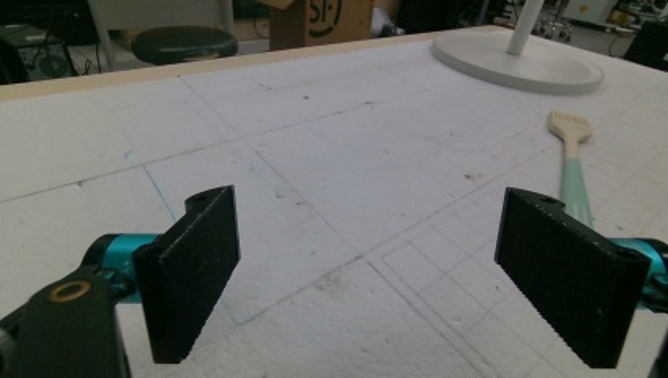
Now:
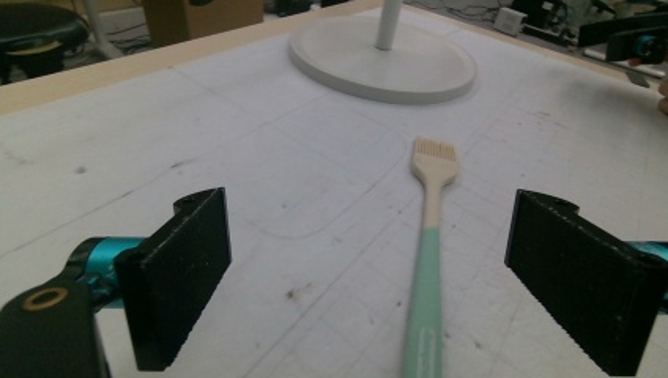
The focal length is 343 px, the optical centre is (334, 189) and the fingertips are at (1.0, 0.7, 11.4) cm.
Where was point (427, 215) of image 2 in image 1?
[568, 153]
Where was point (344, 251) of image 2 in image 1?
[502, 163]
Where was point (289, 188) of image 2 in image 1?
[452, 125]
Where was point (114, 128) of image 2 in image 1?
[318, 79]
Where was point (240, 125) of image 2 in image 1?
[406, 88]
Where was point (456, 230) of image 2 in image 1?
[593, 168]
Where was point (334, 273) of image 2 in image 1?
[497, 172]
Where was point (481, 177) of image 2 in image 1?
[613, 142]
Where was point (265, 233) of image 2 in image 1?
[440, 145]
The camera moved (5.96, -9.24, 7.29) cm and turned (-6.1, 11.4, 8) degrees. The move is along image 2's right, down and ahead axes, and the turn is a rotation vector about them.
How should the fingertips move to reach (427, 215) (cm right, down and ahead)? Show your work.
Match in image 1: (568, 153)
Lens distortion: small
Without the rotation = (568, 153) rotated by (6.1, -11.4, -8) degrees = (474, 96)
Shift in y = 96 − 215 = -119 px
Pixels from centre = 96 − 189 = -93 px
Depth = (focal length × move down − pixels from centre × move ahead) / shift = (343 × (-9.24) − (-93) × 7.29) / (-119) = (-3169.32 − (-677.97)) / (-119) = -2491.35 / (-119) = 20.9 cm
Right of the camera = (x − centre x) × depth / focal length = (427 − 334) × 20.9 / 343 = 5.7 cm
Down from the camera = (y − centre y) × depth / focal length = (215 − 189) × 20.9 / 343 = 1.6 cm
From the fingertips = (right, down, depth) − fingertips = (5.7, 1.6, 20.9) − (1.0, 0.7, 11.4) = (4.7, 0.9, 9.5) cm
Between the fingers? no
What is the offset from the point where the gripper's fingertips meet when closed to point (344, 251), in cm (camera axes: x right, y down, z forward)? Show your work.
Match in image 1: (502, 163)
Lens distortion: small
Without the rotation = (502, 163) rotated by (6.1, -11.4, -8) degrees = (419, 112)
Shift in y = 112 − 251 = -139 px
Pixels from centre = 112 − 189 = -77 px
Depth = (focal length × move down − pixels from centre × move ahead) / shift = (343 × (-9.24) − (-77) × 7.29) / (-139) = (-3169.32 − (-561.33)) / (-139) = -2607.99 / (-139) = 18.8 cm
Right of the camera = (x − centre x) × depth / focal length = (344 − 334) × 18.8 / 343 = 0.5 cm
Down from the camera = (y − centre y) × depth / focal length = (251 − 189) × 18.8 / 343 = 3.4 cm
From the fingertips = (right, down, depth) − fingertips = (0.5, 3.4, 18.8) − (1.0, 0.7, 11.4) = (-0.5, 2.7, 7.4) cm
Between the fingers? no
